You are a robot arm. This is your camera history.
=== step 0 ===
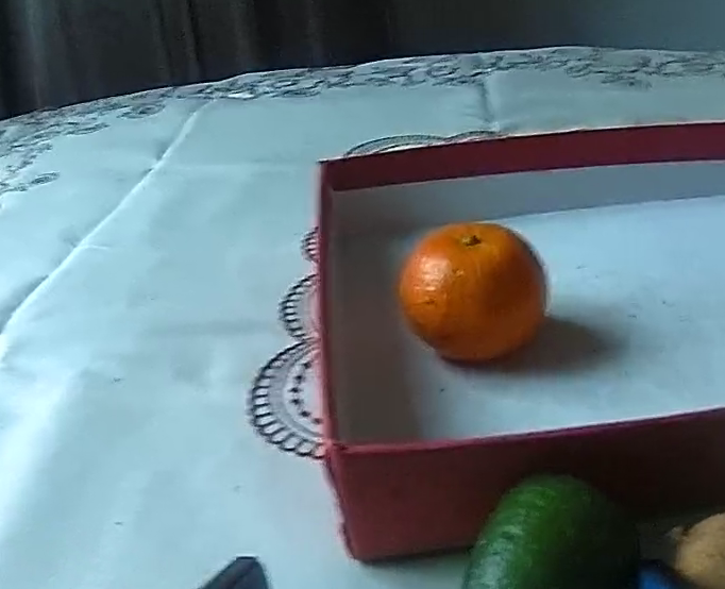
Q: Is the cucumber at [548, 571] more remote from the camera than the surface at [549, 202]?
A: No.
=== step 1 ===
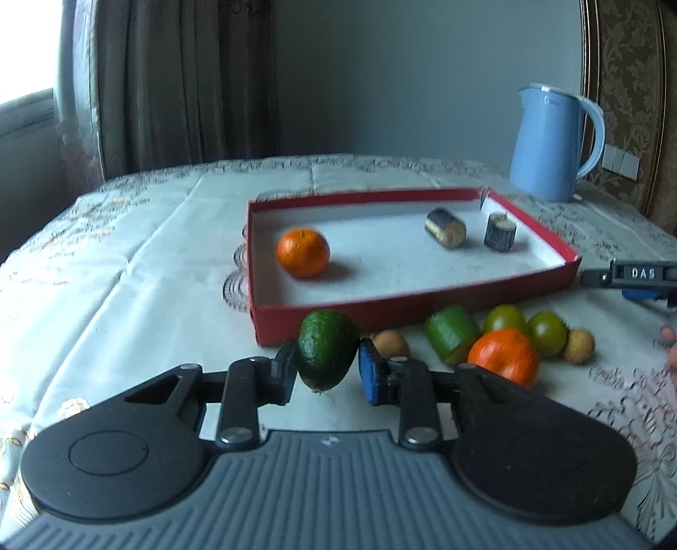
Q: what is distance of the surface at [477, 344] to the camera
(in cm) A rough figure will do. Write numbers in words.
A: Sixteen centimetres.
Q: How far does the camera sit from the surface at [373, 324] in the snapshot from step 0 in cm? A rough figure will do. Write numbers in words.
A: Twenty-six centimetres.
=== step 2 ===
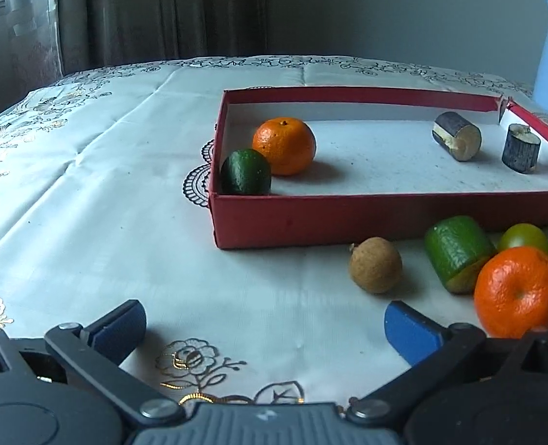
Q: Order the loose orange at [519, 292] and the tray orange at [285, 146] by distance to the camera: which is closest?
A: The loose orange.
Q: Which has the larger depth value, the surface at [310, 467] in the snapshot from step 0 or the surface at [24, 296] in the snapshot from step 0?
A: The surface at [24, 296] in the snapshot from step 0.
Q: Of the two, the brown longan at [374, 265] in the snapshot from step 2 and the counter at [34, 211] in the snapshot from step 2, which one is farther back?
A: The counter.
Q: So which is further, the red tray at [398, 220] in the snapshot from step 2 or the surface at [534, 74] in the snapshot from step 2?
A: The surface at [534, 74] in the snapshot from step 2.
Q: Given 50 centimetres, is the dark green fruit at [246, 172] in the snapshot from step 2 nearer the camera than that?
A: Yes.
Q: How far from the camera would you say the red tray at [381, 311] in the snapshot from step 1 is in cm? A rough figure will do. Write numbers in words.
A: Twenty centimetres.
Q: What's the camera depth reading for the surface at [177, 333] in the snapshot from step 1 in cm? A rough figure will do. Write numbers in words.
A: Twenty-one centimetres.
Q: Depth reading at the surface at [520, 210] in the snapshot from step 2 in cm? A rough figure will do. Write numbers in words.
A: Eighteen centimetres.
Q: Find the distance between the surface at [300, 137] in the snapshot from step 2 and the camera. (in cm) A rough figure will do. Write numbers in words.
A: Twenty-three centimetres.
